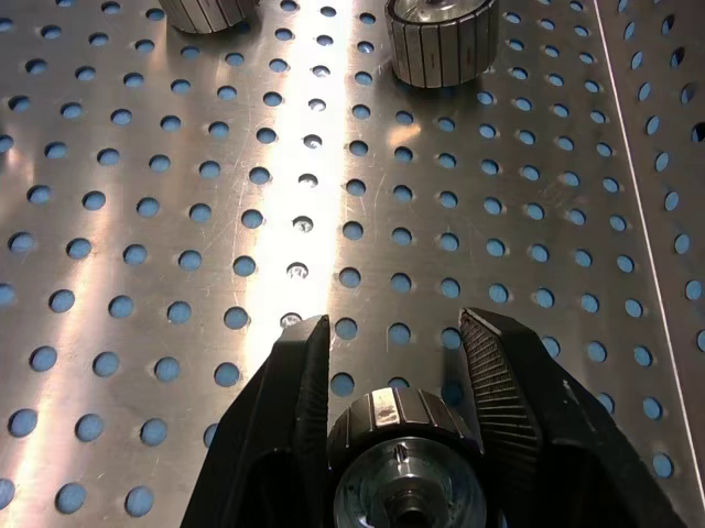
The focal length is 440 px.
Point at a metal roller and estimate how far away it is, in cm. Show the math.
Location: (444, 39)
Edges: (392, 44), (496, 44)
Span in the image = 496 - 392 = 104 px
Real span ≈ 3.6 cm
Distance = focal length × real span / span in the image = 440 × 3.6 / 104 = 15.2 cm
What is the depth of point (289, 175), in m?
0.151
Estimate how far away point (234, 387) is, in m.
0.122
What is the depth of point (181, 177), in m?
0.149
